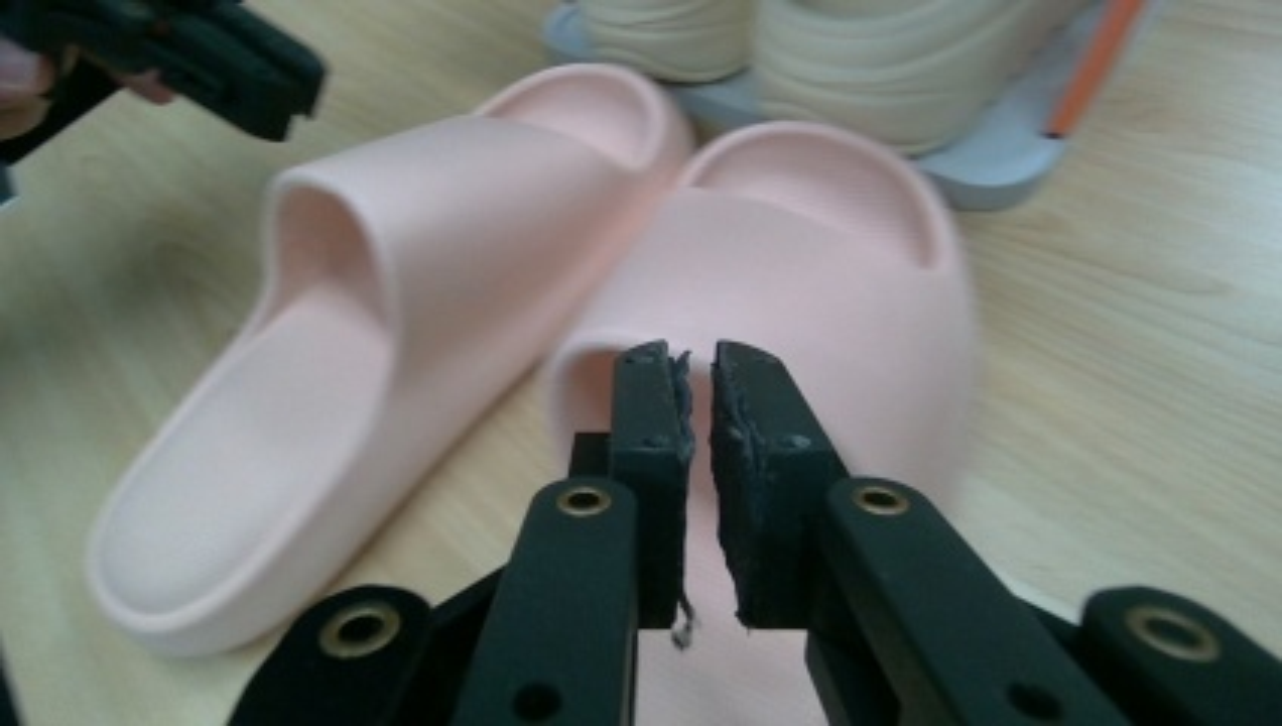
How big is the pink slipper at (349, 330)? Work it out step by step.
Physical size: about 24.5 cm
Edge pixels: (97, 599), (599, 66)
Apparent size = sqrt((599 - 97)^2 + (599 - 66)^2) = 732 px
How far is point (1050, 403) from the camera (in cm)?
19.1
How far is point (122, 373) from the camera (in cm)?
29.0
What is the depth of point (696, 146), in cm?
27.7
